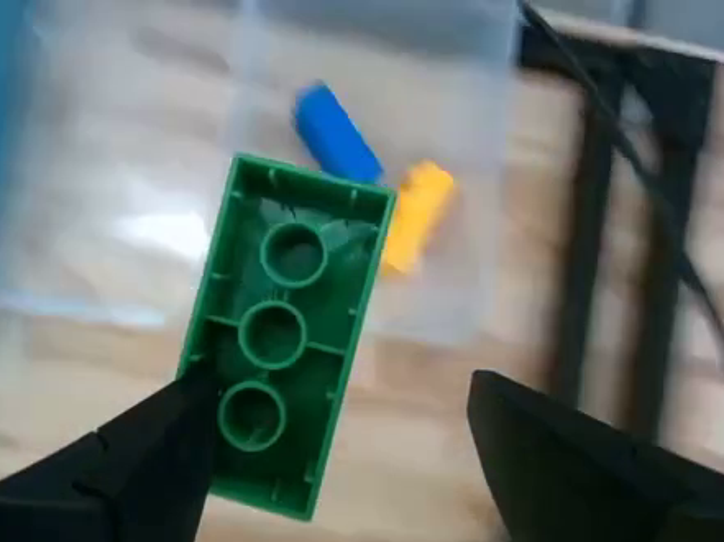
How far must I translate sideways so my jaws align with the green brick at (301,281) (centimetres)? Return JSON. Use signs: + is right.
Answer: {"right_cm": -1.0}
